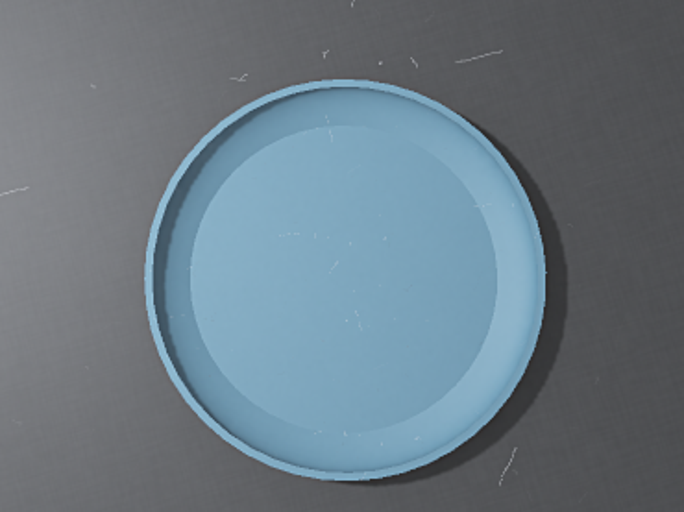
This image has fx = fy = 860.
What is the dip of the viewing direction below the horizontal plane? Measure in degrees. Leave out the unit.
85
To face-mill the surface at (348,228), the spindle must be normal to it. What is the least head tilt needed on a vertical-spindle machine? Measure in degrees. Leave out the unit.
0
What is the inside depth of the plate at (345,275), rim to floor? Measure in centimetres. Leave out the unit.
1.1
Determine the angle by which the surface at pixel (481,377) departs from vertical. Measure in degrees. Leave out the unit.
62
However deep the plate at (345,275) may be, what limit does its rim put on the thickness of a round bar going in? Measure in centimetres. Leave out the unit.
15.5
